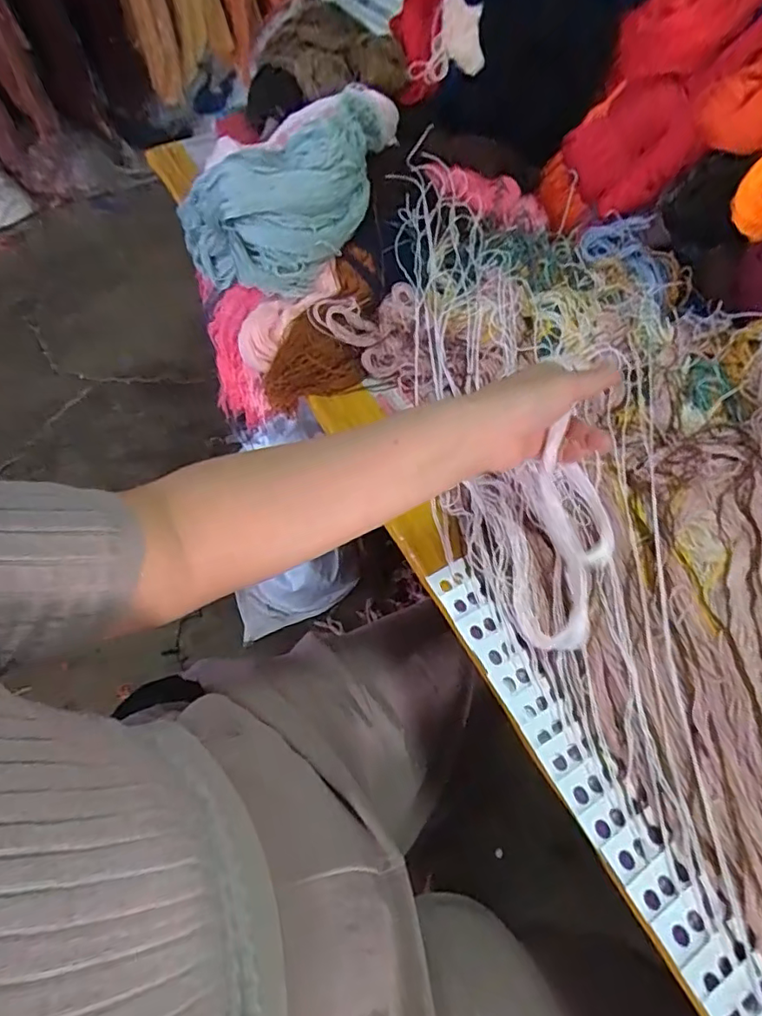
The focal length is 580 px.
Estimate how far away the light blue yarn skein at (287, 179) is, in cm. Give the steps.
Opposite edges: (359, 85), (217, 291)
True size ~ 27.9 cm
Apparent size = sqrt((359 - 217)**2 + (291 - 85)**2) = 250 px
Distance from the camera = focal length * true size / apparent size = 580 * 27.9 / 250 = 64.7 cm
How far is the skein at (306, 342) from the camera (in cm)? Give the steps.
Opposite edges: (362, 249), (284, 413)
True size ~ 20.2 cm
Apparent size = sqrt((362 - 284)**2 + (413 - 249)**2) = 182 px
Distance from the camera = focal length * true size / apparent size = 580 * 20.2 / 182 = 64.4 cm
